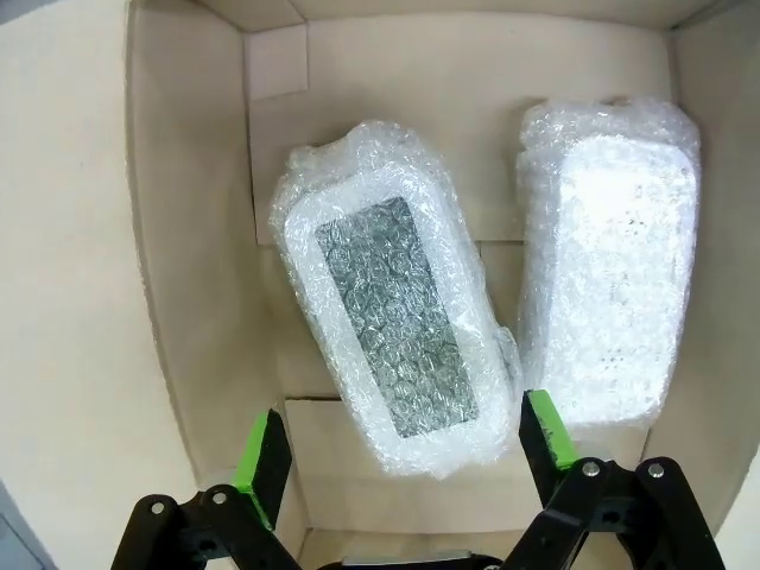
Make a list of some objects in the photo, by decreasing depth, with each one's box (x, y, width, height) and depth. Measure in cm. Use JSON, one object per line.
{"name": "bubble-wrapped package", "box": [270, 122, 251, 355], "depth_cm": 17.6}
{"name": "bubble-wrapped package", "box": [518, 100, 183, 326], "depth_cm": 15.8}

